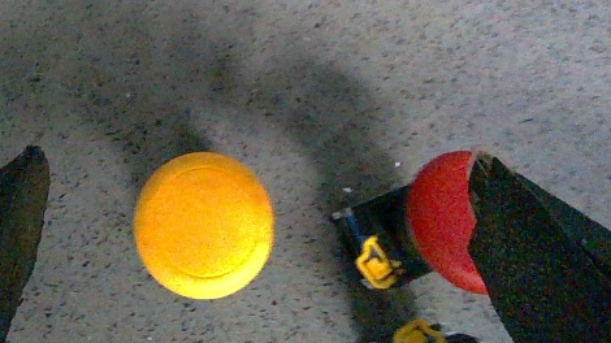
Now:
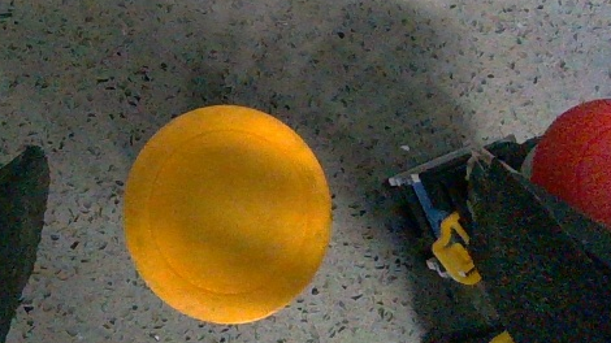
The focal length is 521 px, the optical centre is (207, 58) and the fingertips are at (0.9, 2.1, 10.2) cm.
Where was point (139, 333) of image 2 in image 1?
[135, 334]
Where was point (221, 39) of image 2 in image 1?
[204, 102]
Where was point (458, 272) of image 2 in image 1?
[373, 280]
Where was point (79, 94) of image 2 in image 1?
[92, 144]
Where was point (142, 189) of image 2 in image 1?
[145, 206]
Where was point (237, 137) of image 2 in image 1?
[213, 172]
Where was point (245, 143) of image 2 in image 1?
[218, 176]
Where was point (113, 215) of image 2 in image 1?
[117, 239]
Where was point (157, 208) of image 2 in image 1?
[156, 220]
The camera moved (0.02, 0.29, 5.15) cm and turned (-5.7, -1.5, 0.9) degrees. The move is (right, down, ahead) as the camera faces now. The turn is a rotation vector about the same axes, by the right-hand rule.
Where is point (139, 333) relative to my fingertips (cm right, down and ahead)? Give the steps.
In image 1: (135, 334)
Lens distortion: small
With the camera's turn undone = (135, 334) rotated by (5.7, 1.5, -0.9) degrees = (156, 271)
Parallax in y = 271 - 333 = -62 px
Pixels from centre = 271 - 58 = 213 px
Depth = (focal length * move down - pixels from centre * move ahead) / parallax = (521 * 0.29 - 213 * 5.15) / (-62) = (151.09 - 1096.95) / (-62) = -945.86 / (-62) = 15.3 cm
Right of the camera = (x - centre x) * depth / focal length = (139 - 207) * 15.3 / 521 = -2.0 cm
Down from the camera = (y - centre y) * depth / focal length = (333 - 58) * 15.3 / 521 = 8.1 cm
Offset = (right, down, depth) - fingertips = (-2.0, 8.1, 15.3) - (0.9, 2.1, 10.2) = (-2.9, 6.0, 5.1) cm
Would the fingertips close on that exact spot? no
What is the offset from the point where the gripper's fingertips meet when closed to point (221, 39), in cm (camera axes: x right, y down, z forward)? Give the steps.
In image 1: (204, 102)
Lens distortion: small
With the camera's turn undone = (204, 102) rotated by (5.7, 1.5, -0.9) degrees = (218, 50)
Parallax in y = 50 - 39 = 11 px
Pixels from centre = 50 - 58 = -8 px
Depth = (focal length * move down - pixels from centre * move ahead) / parallax = (521 * 0.29 - (-8) * 5.15) / 11 = (151.09 - (-41.2)) / 11 = 192.29 / 11 = 17.5 cm
Right of the camera = (x - centre x) * depth / focal length = (221 - 207) * 17.5 / 521 = 0.5 cm
Down from the camera = (y - centre y) * depth / focal length = (39 - 58) * 17.5 / 521 = -0.6 cm
Offset = (right, down, depth) - fingertips = (0.5, -0.6, 17.5) - (0.9, 2.1, 10.2) = (-0.4, -2.7, 7.3) cm
Would the fingertips close on that exact spot? no
